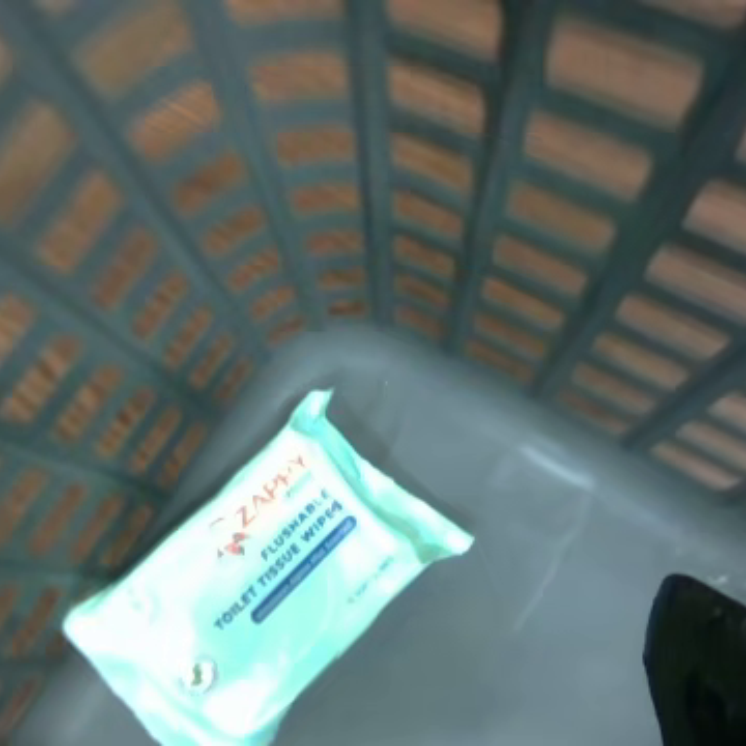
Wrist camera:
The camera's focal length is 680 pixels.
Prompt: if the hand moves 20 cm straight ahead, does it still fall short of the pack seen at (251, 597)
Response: No

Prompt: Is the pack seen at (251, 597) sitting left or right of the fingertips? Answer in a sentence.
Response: In the photo, the pack seen at (251, 597) is found to the left of the gripper.

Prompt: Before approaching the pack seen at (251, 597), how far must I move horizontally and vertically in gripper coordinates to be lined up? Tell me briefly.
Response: Go 1.0 cm left and 10.8 cm down.

